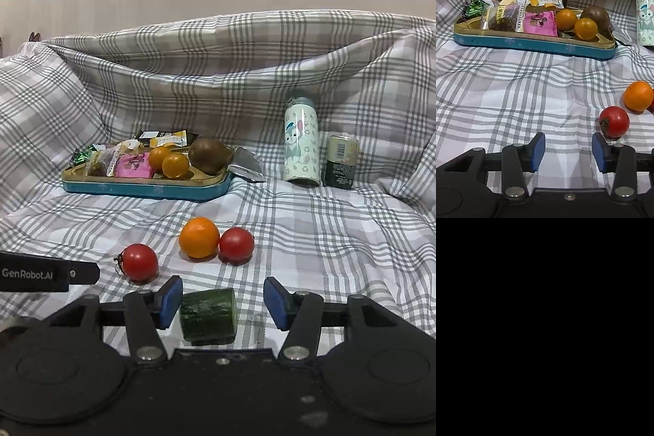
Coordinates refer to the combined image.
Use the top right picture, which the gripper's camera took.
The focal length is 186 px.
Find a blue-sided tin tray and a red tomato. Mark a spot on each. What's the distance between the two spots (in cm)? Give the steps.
Blue-sided tin tray: pixel (533, 44), depth ≈ 29.0 cm
Red tomato: pixel (614, 122), depth ≈ 18.6 cm
Gap in the image plane ≈ 15.1 cm
Depth gap = 29.0 − 18.6 = 10.4 cm
Distance = √(gap in the image plane² + depth gap²) = √(15.1² + 10.4²) = 18.3 cm
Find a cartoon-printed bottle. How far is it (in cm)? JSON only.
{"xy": [648, 16], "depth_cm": 40.2}
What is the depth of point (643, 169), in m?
0.094
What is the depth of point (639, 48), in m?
0.394
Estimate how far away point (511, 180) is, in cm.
6.6
